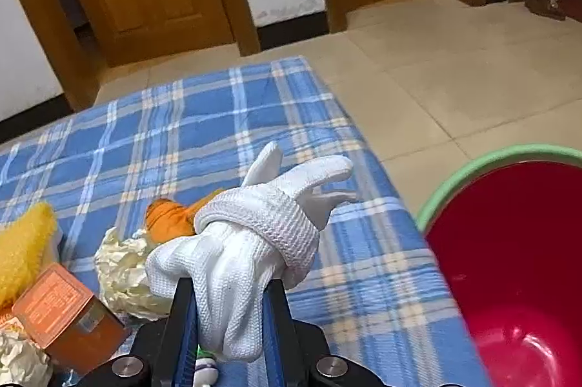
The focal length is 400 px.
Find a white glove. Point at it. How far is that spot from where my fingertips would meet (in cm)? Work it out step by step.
Where the fingertips would meet: pixel (237, 297), depth ≈ 12.9 cm
White glove: pixel (259, 234), depth ≈ 11.2 cm
Forward = object depth − fingertip depth = 11.2 − 12.9 = -1.7 cm
Right of the fingertips ≈ 0.6 cm
Down from the fingertips ≈ -2.3 cm
Straight-line distance = √(forward² + right² + down²) = √((-1.7)² + 0.6² + (-2.3)²) = 2.9 cm
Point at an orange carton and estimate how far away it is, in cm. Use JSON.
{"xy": [61, 315], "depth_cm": 19.8}
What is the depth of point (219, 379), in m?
0.196
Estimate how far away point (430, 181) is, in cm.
99.1
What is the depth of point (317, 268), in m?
0.233
